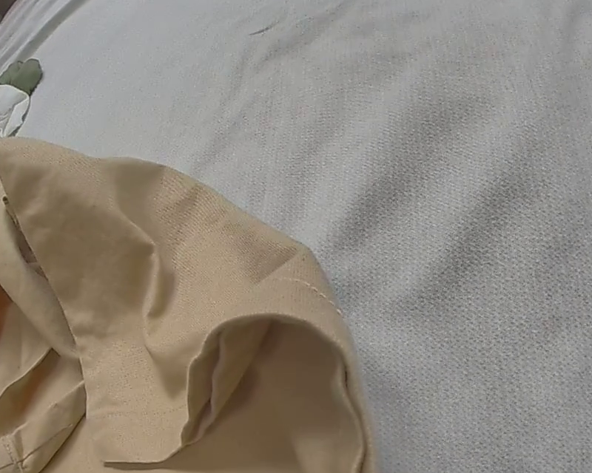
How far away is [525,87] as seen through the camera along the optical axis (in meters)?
0.169

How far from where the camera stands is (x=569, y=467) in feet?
0.304

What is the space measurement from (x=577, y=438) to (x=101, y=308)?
205 millimetres

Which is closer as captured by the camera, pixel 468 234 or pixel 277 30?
pixel 468 234

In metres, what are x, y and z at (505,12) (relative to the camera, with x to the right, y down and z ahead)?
(0.114, -0.140, 0.202)

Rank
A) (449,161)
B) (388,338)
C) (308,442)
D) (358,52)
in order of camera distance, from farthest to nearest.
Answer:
(358,52) > (449,161) > (388,338) > (308,442)

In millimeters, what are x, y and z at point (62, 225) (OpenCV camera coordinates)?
(-104, -10, 166)

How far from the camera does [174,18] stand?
1.203ft

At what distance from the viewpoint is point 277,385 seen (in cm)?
11.9

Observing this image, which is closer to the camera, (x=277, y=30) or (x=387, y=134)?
(x=387, y=134)

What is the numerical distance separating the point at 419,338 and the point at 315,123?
131 millimetres

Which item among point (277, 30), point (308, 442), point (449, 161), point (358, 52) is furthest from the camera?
point (277, 30)

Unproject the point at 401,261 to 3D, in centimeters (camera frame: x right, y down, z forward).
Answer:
(4.2, 0.9, 15.3)

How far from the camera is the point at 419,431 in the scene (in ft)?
0.392

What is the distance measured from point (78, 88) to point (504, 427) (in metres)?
0.477

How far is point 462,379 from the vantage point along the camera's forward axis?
122mm

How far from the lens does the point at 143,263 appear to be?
16.4 centimetres

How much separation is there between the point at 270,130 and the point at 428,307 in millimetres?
139

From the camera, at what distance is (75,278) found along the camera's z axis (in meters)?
0.171

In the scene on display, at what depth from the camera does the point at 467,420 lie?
115 millimetres

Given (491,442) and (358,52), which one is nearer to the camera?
(491,442)

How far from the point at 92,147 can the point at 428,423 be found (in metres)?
0.327

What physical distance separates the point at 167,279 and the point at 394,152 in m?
0.115
